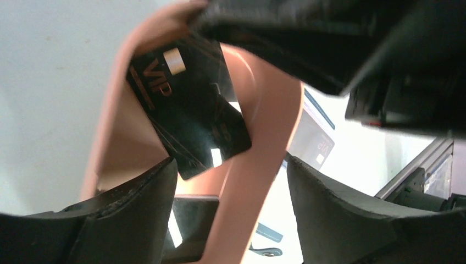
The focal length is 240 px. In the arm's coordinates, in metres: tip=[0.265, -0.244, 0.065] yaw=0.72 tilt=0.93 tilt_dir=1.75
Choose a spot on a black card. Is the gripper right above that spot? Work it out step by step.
Black card: pixel (178, 76)
Going straight down, the gripper lands at: (220, 157)
Offset right in the image ≈ -0.029 m
Offset up in the image ≈ 0.052 m
Image right, in the arm's axes = (cos(yaw), sin(yaw)) = (cos(0.72), sin(0.72)) = (0.752, 0.659)
Image up, in the arm's axes = (-sin(yaw), cos(yaw)) = (-0.659, 0.752)
Move = offset right × image right + offset up × image up = -0.029 × (0.752, 0.659) + 0.052 × (-0.659, 0.752) = (-0.056, 0.020) m
New position = tip + move = (0.265, -0.244) + (-0.056, 0.020) = (0.209, -0.224) m
Length of the move = √((-0.056)² + 0.020²) = 0.059 m
Lined up (within 0.02 m)? 0.059 ≥ 0.02, so no
